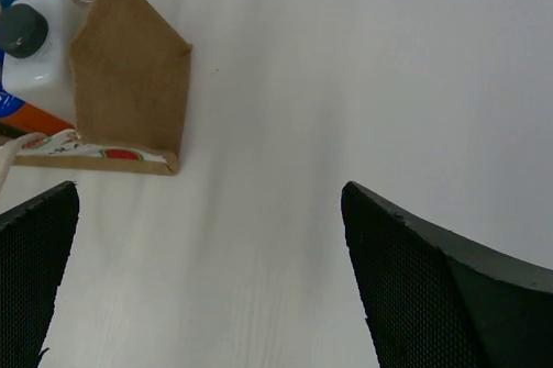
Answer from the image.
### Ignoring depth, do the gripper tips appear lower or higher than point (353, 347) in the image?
Higher

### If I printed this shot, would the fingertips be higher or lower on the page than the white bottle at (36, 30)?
Lower

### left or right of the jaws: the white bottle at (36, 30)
Left

